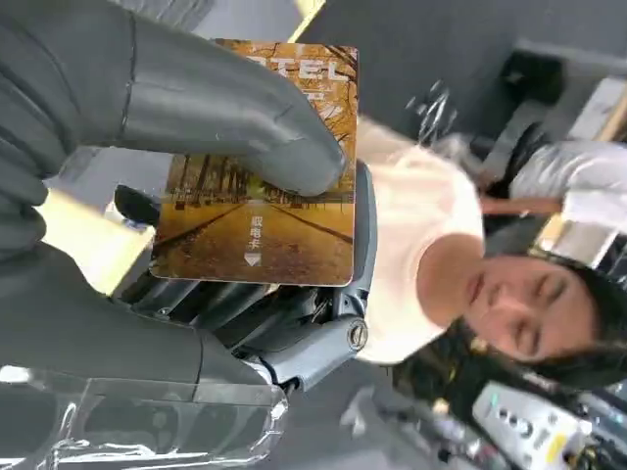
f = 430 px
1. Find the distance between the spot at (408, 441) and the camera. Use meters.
The camera is 3.012 m from the spot at (408, 441).
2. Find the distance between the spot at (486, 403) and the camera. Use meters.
The camera is 1.625 m from the spot at (486, 403).
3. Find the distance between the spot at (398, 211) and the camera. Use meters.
The camera is 0.752 m from the spot at (398, 211).
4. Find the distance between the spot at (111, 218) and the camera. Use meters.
The camera is 0.528 m from the spot at (111, 218).
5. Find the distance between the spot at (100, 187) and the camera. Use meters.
The camera is 0.493 m from the spot at (100, 187).
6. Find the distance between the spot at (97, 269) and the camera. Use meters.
The camera is 0.547 m from the spot at (97, 269).
